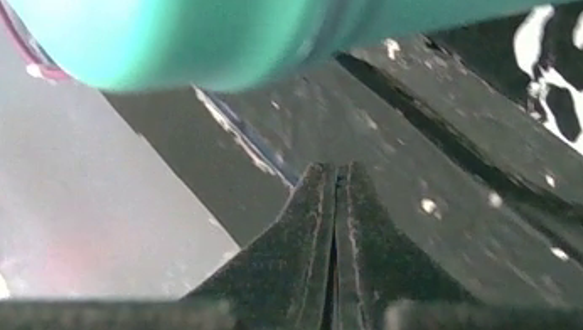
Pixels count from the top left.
Are the camera and the spot at 388,159 less than 10 centimetres apart? Yes or no? Answer: No
From where this photo was taken, how far away is the spot at 506,255 (cm)? Answer: 24.4 centimetres
Tell me the distance between the camera and the spot at 199,261. Use cm. Answer: 39.8 centimetres
Is the camera closer to the spot at 118,280 than to the spot at 368,160? Yes or no? Answer: No
For the log: distance between the spot at 118,280 and the spot at 199,261 (cm)? Answer: 10.7 centimetres
Compared with the spot at 566,36, is the spot at 337,130 farther from the camera? Yes or no? Answer: Yes
